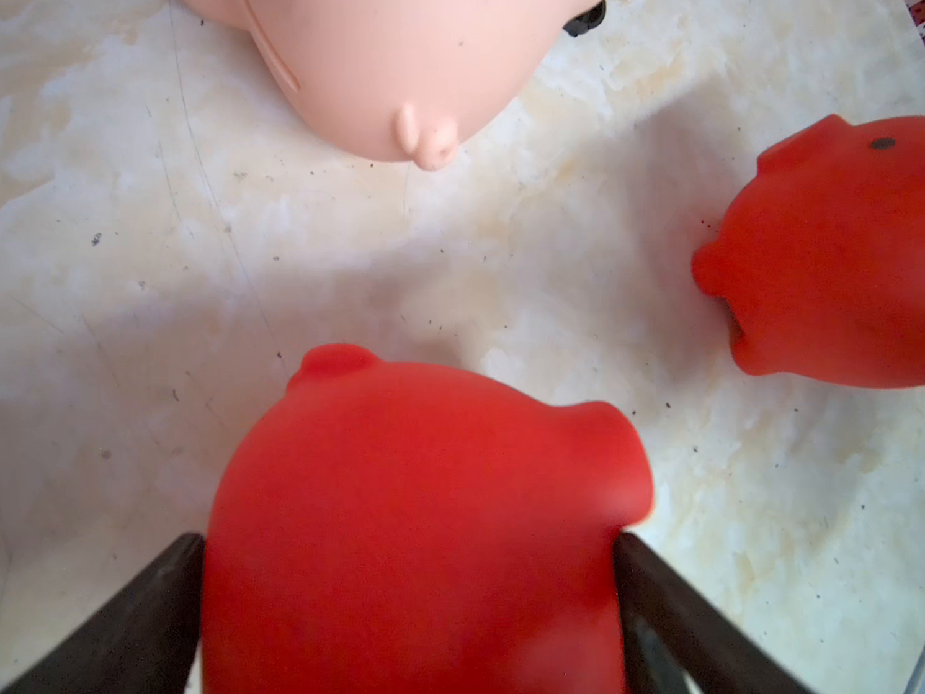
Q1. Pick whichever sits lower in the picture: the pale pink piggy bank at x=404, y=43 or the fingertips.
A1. the fingertips

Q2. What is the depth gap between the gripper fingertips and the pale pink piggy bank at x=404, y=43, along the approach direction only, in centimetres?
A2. 6.0 centimetres

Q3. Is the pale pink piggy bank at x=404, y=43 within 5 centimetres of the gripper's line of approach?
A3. no

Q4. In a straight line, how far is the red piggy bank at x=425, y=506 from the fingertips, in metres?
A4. 0.025 metres

